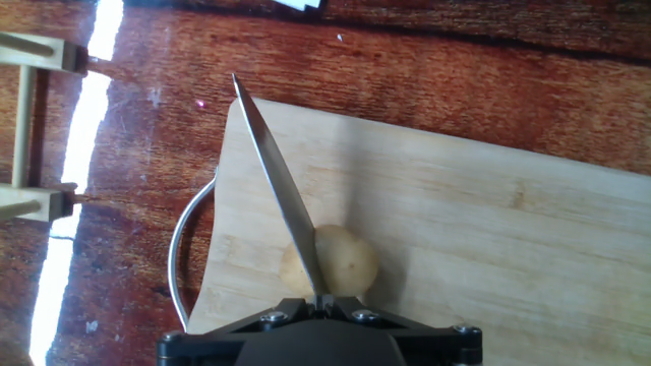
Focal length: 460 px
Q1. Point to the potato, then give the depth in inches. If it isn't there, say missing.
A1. (344,260), 11 in

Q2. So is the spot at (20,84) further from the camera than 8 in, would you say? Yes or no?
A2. Yes.

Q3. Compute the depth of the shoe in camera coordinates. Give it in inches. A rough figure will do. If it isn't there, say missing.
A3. missing

